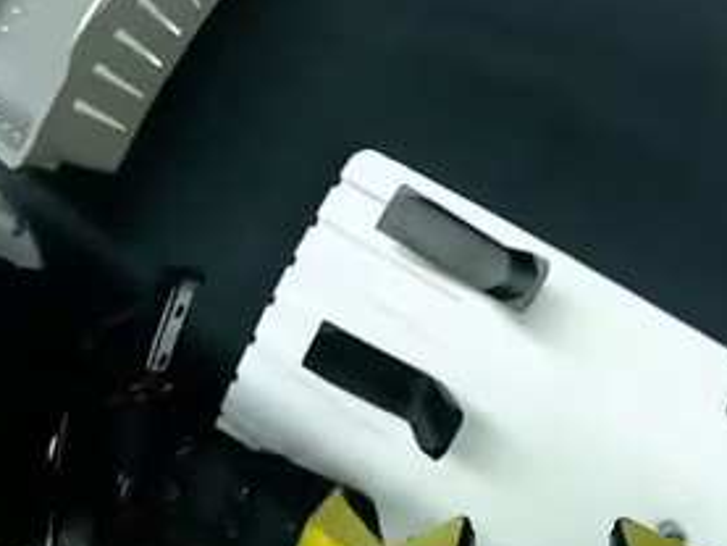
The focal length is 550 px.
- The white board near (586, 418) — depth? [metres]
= 0.201
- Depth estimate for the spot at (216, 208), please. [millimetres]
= 280
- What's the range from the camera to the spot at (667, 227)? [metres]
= 0.207
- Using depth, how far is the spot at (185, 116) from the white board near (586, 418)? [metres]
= 0.260
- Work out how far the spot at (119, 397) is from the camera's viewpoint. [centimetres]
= 14.1
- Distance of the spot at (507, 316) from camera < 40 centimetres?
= yes
